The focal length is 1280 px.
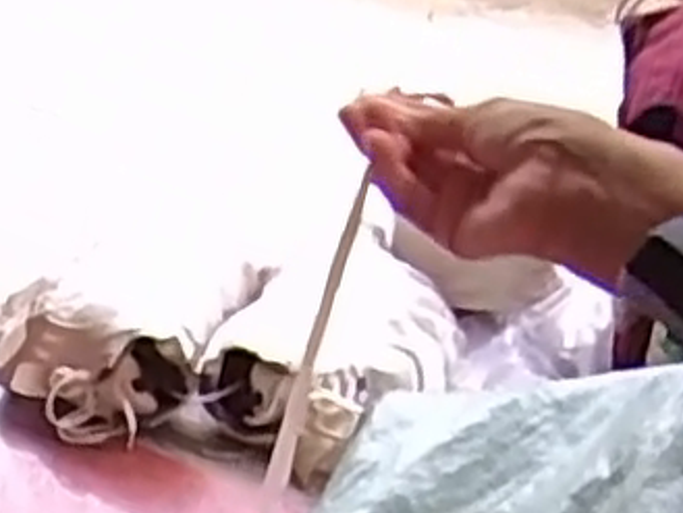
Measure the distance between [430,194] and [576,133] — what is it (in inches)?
3.17

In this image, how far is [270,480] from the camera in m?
1.253

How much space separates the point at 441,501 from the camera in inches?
45.43

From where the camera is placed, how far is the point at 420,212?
0.584 metres

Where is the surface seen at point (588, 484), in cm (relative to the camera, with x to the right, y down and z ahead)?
(19.3, 18.1, 105.6)

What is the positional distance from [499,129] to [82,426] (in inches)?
33.35

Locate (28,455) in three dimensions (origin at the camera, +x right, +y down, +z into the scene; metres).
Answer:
(-0.325, 0.208, 1.302)

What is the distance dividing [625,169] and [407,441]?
0.728 metres

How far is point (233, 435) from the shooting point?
4.380 ft

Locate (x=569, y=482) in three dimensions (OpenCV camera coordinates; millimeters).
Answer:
(181, 183, 1071)

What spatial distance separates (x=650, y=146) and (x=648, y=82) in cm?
88.2

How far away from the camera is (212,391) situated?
1.311 m

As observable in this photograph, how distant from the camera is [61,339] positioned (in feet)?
4.209

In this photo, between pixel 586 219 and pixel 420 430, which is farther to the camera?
pixel 420 430

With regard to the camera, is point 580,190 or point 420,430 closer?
point 580,190

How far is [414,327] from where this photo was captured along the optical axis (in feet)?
4.480

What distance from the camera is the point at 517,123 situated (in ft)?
1.779

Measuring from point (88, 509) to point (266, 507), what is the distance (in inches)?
6.89

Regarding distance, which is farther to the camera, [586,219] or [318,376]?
[318,376]

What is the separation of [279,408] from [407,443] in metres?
0.173

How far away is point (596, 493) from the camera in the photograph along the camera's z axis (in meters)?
1.050
